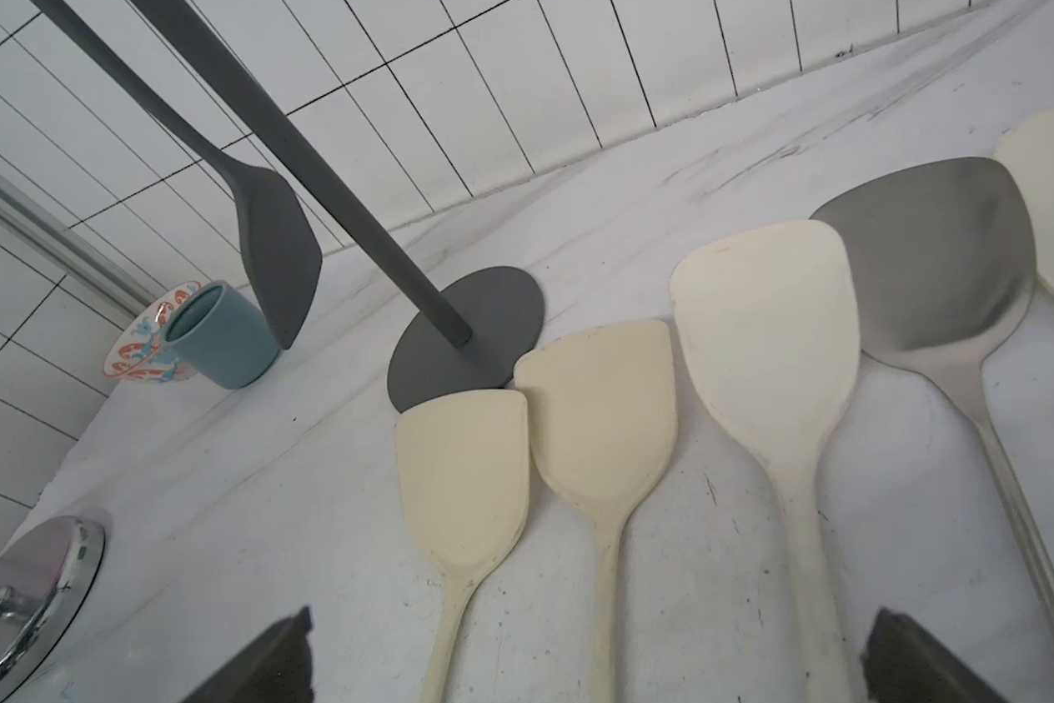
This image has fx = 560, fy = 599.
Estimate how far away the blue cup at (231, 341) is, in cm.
53.3
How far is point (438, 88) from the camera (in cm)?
53.0
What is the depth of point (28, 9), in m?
0.509
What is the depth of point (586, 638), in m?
0.265
